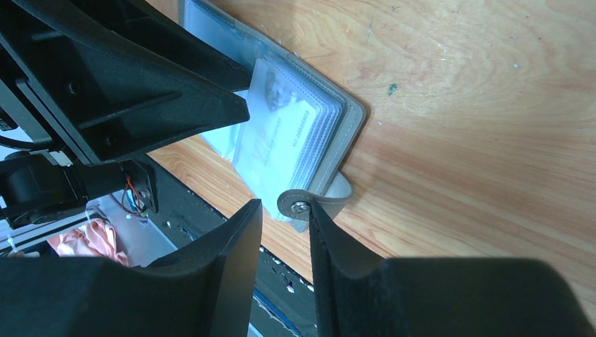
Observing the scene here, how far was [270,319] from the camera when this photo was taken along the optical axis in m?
0.288

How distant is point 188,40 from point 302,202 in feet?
0.362

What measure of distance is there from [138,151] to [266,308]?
20.1 centimetres

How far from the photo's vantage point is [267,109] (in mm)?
177

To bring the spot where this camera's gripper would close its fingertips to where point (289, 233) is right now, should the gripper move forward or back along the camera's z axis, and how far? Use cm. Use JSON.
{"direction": "forward", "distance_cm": 7.9}

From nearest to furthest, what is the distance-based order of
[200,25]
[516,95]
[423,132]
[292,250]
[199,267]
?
[199,267], [516,95], [423,132], [200,25], [292,250]

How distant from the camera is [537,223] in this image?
0.112 m

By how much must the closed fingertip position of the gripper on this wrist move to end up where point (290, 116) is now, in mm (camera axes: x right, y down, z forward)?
(4, -47, 15)

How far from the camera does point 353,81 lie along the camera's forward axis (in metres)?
0.148

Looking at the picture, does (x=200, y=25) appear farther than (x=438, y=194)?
Yes

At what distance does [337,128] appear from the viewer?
0.503 ft

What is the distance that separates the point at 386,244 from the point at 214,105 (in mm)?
119

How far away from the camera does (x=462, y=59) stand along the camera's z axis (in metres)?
0.112

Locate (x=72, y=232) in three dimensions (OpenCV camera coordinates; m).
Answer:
(-0.622, 0.184, 0.833)

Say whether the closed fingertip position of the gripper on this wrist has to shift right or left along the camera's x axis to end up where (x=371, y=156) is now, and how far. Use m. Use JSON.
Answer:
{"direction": "right", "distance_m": 0.045}

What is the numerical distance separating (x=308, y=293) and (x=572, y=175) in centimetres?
18.7

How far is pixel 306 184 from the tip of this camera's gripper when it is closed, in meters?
0.032

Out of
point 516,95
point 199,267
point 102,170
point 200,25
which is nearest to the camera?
point 199,267

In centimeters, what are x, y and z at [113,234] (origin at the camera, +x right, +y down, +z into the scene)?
(-42.9, 15.9, 70.8)

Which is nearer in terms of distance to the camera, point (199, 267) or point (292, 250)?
point (199, 267)

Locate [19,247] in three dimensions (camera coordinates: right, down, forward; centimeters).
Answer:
(-61.3, 17.9, 66.5)

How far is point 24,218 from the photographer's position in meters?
0.354

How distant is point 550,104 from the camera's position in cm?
9.9

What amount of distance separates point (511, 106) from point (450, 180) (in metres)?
0.037

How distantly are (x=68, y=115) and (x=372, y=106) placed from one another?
140 mm

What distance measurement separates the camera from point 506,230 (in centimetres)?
12.1
